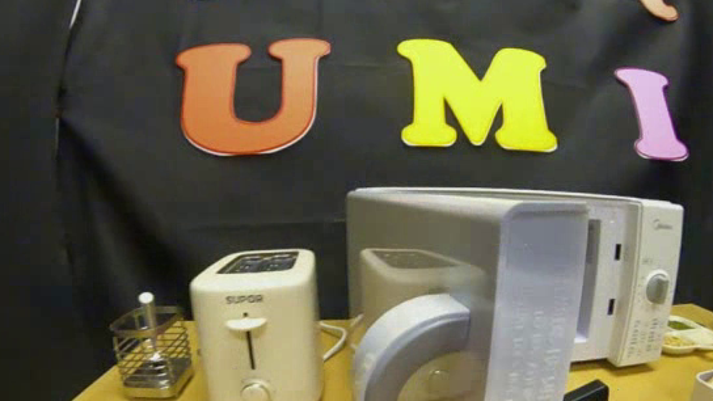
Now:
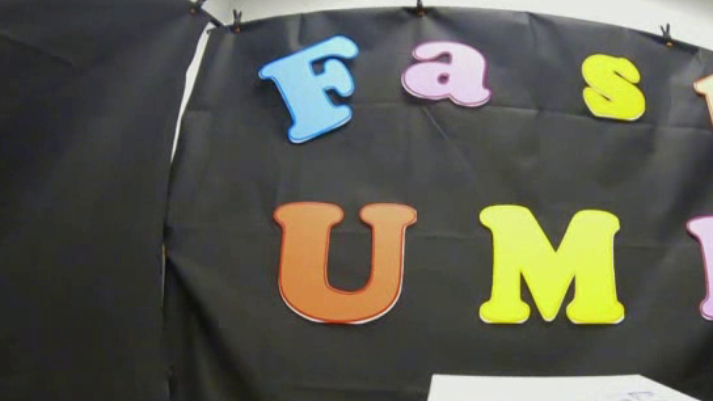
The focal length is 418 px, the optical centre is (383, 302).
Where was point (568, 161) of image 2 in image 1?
[491, 9]
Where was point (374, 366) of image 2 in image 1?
[288, 197]
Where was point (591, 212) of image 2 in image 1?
[516, 51]
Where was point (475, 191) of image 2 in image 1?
[393, 28]
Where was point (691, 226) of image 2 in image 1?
[619, 73]
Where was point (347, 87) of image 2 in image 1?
out of view
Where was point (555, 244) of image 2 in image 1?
[479, 75]
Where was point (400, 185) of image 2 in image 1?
[313, 24]
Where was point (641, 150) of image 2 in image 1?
[566, 7]
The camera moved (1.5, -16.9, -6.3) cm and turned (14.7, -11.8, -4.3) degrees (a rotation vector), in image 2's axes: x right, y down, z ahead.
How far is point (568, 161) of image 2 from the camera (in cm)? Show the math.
In image 1: (491, 9)
Lens distortion: too large to triangulate
Estimated depth ≈ 87.5 cm
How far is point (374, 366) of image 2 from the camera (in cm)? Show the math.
In image 1: (288, 197)
Lens distortion: too large to triangulate
Estimated depth ≈ 87.0 cm
